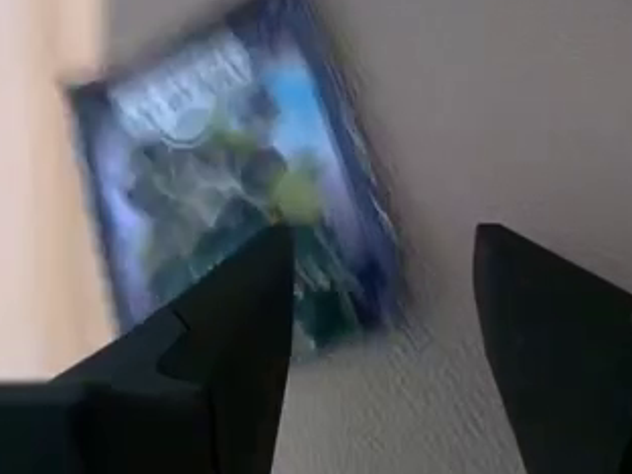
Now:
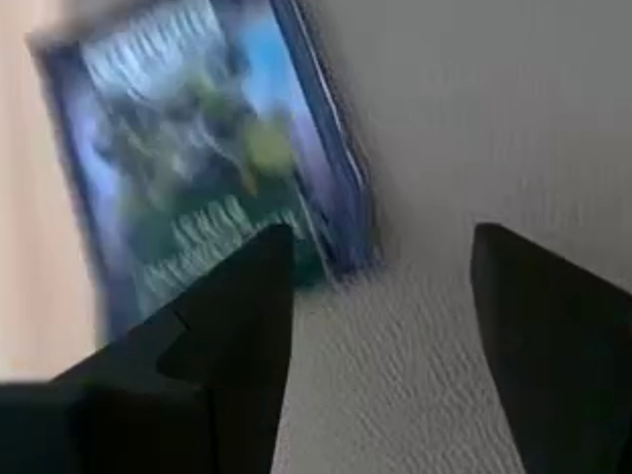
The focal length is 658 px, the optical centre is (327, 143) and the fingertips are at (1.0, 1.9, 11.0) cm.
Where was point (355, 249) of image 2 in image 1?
[385, 302]
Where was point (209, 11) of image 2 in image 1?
[241, 56]
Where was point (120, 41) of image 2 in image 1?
[149, 81]
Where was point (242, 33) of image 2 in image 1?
[270, 76]
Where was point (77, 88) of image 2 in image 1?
[104, 127]
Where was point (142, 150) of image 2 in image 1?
[166, 192]
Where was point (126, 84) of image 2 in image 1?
[152, 123]
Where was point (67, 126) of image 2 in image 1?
[94, 166]
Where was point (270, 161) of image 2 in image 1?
[297, 208]
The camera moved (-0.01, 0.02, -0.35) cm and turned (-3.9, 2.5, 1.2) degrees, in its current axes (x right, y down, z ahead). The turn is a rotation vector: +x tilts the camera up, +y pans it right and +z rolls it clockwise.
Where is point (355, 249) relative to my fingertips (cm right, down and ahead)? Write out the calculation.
In image 1: (385, 302)
Lens distortion: small
Without the rotation = (385, 302) rotated by (3.9, -2.5, -1.2) degrees = (358, 254)
Parallax in y = 254 - 249 = 5 px, too small to triangulate
Depth ≈ 12.5 cm
Right of the camera = (x - centre x) × depth / focal length = (355 - 327) × 12.5 / 658 = 0.5 cm
Down from the camera = (y - centre y) × depth / focal length = (249 - 143) × 12.5 / 658 = 2.0 cm
From the fingertips = (right, down, depth) - fingertips = (0.5, 2.0, 12.5) - (1.0, 1.9, 11.0) = (-0.5, 0.1, 1.5) cm
Between the fingers? maybe
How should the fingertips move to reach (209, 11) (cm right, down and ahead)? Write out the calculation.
In image 1: (241, 56)
Lens distortion: small
Without the rotation = (241, 56) rotated by (3.9, -2.5, -1.2) degrees = (208, 11)
Parallax in x = 208 - 209 = -1 px, too small to triangulate
Depth ≈ 14.1 cm
Right of the camera = (x - centre x) × depth / focal length = (209 - 327) × 14.1 / 658 = -2.5 cm
Down from the camera = (y - centre y) × depth / focal length = (11 - 143) × 14.1 / 658 = -2.8 cm
From the fingertips = (right, down, depth) - fingertips = (-2.5, -2.8, 14.1) - (1.0, 1.9, 11.0) = (-3.5, -4.7, 3.1) cm
Between the fingers? no
